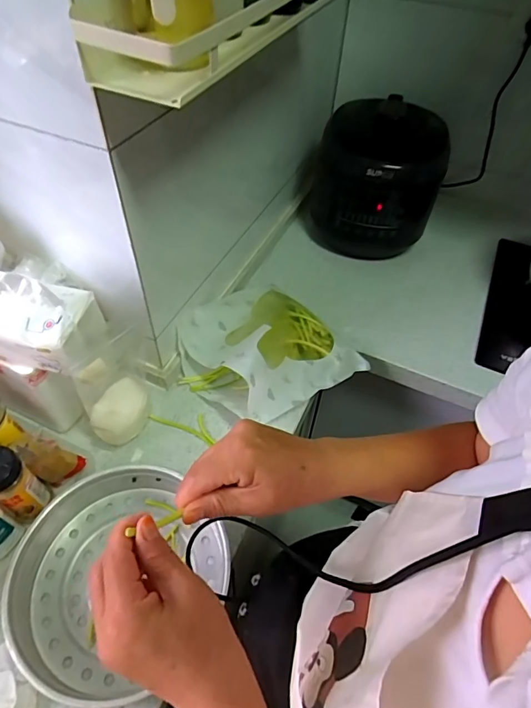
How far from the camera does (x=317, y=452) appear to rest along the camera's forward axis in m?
0.337

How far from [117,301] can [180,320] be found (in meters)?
0.121

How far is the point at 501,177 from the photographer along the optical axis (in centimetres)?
103.7

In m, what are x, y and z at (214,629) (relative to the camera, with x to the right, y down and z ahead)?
(-0.032, 0.170, 0.268)

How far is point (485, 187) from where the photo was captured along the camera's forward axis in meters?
1.062

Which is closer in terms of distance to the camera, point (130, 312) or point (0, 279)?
point (0, 279)

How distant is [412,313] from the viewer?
923mm

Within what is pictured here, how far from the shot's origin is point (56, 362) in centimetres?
54.8

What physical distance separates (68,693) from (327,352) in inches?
22.34

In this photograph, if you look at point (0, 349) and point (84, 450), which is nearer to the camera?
point (0, 349)

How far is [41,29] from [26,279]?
9.82 inches

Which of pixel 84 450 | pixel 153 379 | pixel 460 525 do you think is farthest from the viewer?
pixel 153 379

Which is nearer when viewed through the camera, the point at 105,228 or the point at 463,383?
the point at 105,228

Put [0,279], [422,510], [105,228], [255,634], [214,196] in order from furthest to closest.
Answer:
[214,196], [105,228], [0,279], [255,634], [422,510]

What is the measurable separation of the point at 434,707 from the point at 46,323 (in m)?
0.516

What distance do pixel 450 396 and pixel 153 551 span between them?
0.671m

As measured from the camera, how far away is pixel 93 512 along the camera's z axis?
619 millimetres

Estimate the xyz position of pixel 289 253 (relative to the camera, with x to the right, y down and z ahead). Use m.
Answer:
(0.056, -0.231, 1.003)

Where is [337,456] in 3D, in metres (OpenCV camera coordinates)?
(0.057, 0.081, 0.343)

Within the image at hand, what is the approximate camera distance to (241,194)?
924mm

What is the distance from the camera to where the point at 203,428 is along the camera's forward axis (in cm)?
72.0

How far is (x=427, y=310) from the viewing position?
3.043 ft

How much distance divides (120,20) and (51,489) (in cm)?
58.2
